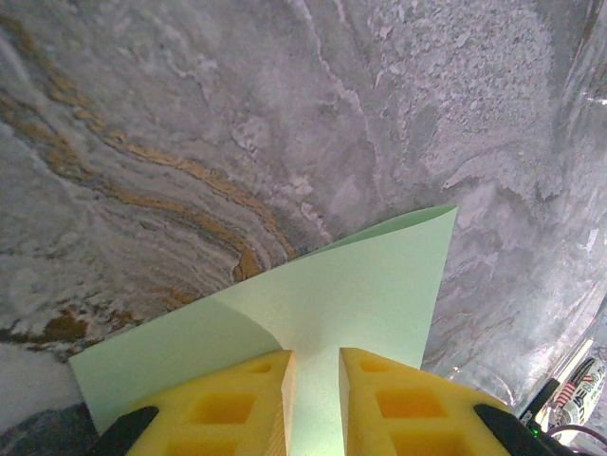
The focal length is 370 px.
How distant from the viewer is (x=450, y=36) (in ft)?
0.288

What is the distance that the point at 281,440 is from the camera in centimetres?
7.0

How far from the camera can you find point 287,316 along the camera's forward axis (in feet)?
0.279

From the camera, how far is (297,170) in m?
0.072

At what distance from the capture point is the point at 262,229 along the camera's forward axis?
7.2cm

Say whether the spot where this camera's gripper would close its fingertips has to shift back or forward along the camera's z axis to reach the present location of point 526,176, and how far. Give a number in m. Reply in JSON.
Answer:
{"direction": "forward", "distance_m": 0.060}

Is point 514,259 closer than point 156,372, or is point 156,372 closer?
point 156,372

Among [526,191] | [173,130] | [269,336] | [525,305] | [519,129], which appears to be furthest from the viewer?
[525,305]

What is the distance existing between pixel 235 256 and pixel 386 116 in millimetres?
45

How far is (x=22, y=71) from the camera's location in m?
0.041

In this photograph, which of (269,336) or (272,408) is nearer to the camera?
(272,408)

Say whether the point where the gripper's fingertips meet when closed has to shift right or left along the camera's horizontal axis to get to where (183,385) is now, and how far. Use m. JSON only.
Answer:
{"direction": "left", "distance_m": 0.025}

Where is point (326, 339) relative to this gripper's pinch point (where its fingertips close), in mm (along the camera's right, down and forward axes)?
(4, -6, 5)

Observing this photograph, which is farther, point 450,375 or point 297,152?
point 450,375

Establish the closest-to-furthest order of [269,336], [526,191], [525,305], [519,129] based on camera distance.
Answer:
[269,336] → [519,129] → [526,191] → [525,305]

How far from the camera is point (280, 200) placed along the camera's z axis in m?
0.072

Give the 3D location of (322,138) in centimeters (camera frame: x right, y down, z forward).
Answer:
(0.3, -1.8, 7.3)

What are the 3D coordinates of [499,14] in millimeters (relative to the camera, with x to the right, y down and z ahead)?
(51, -57, 97)

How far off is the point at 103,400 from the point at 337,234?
5.5cm

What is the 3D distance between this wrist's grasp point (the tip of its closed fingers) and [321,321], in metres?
0.012

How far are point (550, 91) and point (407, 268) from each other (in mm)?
91

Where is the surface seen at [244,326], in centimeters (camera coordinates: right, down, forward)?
(-1.3, 2.0, 7.7)

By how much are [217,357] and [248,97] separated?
5.1 cm

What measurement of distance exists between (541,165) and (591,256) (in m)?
0.221

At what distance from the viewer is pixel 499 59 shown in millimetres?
106

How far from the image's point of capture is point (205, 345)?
2.85 inches

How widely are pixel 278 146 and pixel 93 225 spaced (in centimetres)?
3.3
